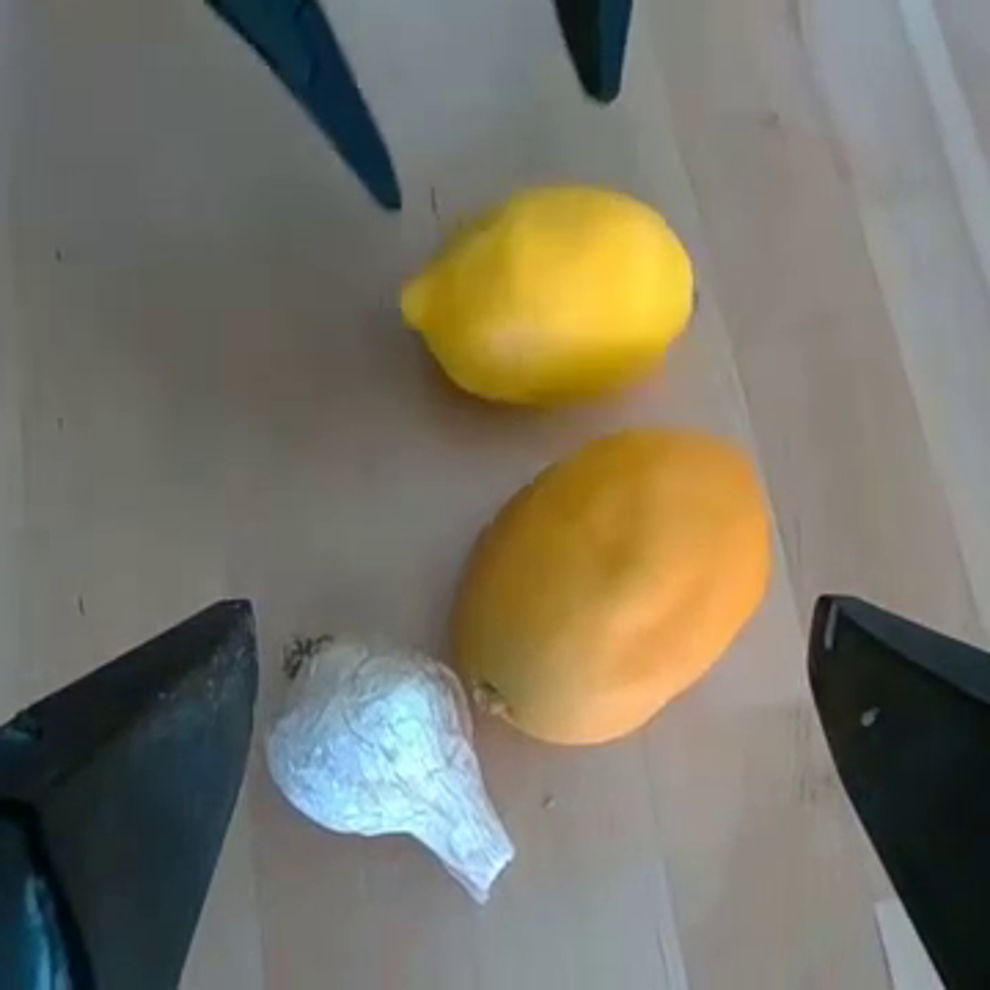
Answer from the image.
- Which way do you tap the orange fruit near (620,584), right or left in this view, to close the gap between it and the garlic bulb?
- left
- Were the photo printed and hung upside down on a wall, which of the orange fruit near (620,584) or the garlic bulb would be seen nearer the ceiling?
- the garlic bulb
- Would nudging the orange fruit near (620,584) leftward in the camera's view give it more room from the garlic bulb?
- no
